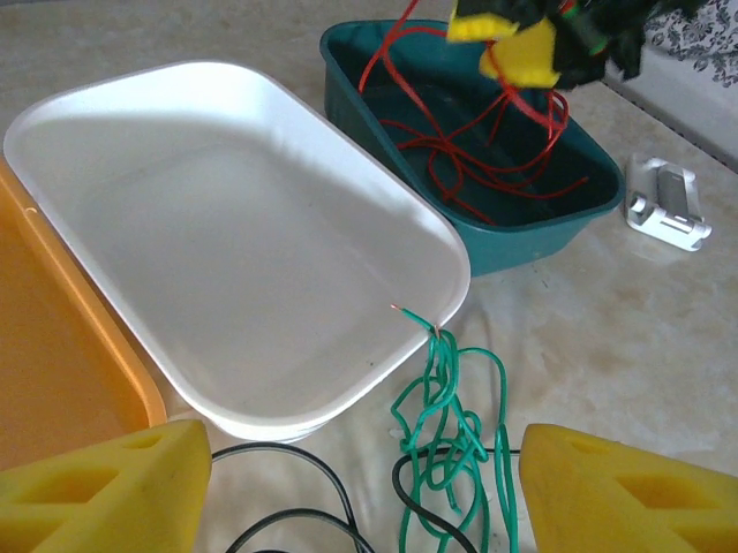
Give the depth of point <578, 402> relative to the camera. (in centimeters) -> 27.5 centimeters
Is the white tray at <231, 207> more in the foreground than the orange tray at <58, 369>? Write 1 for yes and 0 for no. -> 0
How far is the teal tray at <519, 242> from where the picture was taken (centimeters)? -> 27.8 centimeters
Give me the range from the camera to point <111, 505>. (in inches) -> 2.4 inches
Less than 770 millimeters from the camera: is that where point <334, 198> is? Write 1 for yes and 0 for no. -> 1
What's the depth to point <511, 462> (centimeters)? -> 24.5 centimeters
